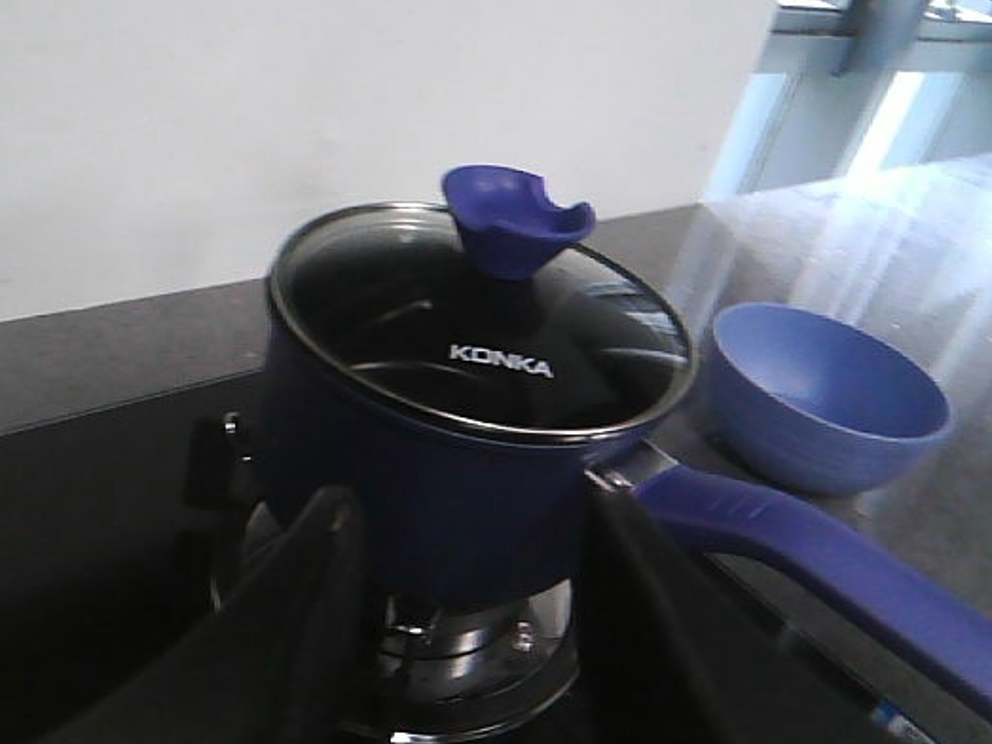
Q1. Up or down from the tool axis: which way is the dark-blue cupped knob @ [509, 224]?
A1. Down.

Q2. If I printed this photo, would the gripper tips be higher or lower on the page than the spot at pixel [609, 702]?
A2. Higher.

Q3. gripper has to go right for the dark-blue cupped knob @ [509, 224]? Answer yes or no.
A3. Yes.

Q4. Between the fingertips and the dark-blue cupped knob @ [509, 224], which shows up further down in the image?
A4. The fingertips.

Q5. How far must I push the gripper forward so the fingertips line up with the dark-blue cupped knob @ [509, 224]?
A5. 22.7 centimeters.

